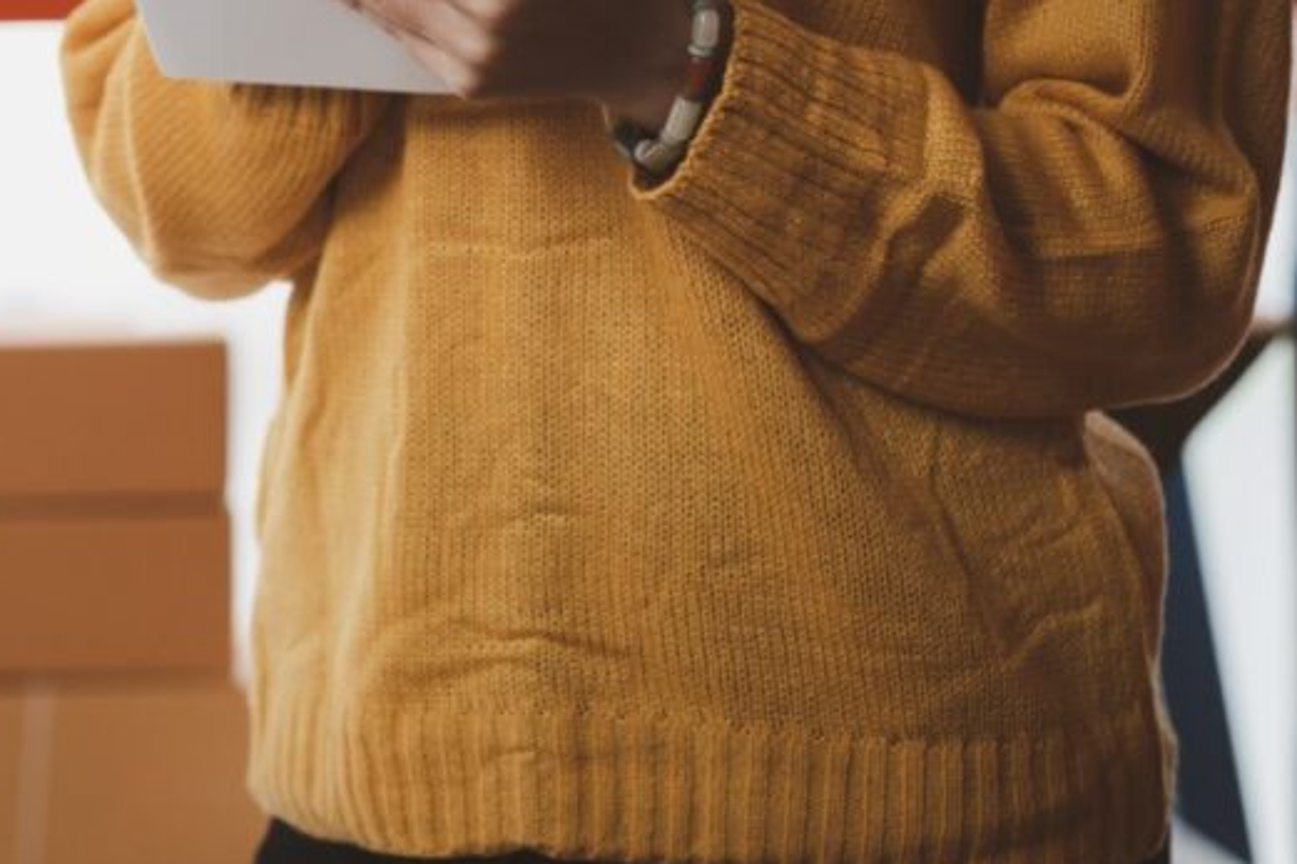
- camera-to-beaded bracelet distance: 1.51 meters
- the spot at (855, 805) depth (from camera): 1.55 meters
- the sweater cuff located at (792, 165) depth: 1.50 meters
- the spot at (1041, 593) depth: 1.57 meters
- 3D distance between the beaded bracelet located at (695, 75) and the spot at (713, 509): 0.16 meters
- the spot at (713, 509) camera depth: 1.55 meters
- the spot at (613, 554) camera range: 1.56 meters
